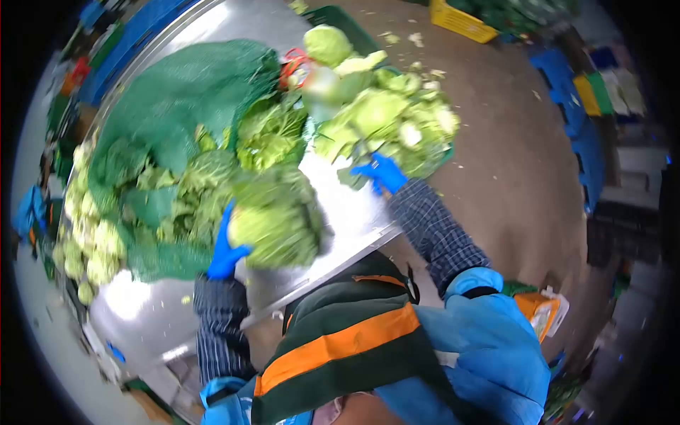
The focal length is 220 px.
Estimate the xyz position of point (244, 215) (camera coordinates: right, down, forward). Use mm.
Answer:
(-169, -6, 341)

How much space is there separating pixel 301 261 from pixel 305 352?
0.700 ft

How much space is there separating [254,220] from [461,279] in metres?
0.34

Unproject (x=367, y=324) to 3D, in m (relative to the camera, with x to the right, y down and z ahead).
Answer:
(0.027, 0.127, 0.238)

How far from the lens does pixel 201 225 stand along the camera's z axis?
1.483 ft

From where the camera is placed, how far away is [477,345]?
0.490 feet

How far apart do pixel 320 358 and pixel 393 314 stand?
10.2 centimetres

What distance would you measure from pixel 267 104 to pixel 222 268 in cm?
39.4

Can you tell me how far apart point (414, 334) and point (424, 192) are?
288mm

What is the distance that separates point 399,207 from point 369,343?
277 mm

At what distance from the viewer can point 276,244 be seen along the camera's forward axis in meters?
0.36

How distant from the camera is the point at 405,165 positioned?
51.0 cm

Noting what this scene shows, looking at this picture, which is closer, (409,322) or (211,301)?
(409,322)

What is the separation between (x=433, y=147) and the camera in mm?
487

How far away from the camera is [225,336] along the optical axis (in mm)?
309

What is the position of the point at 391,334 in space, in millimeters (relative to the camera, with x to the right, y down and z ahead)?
(51, 126, 209)

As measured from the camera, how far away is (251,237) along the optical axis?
13.23 inches

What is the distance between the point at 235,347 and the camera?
12.35 inches

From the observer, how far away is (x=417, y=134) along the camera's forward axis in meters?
0.50
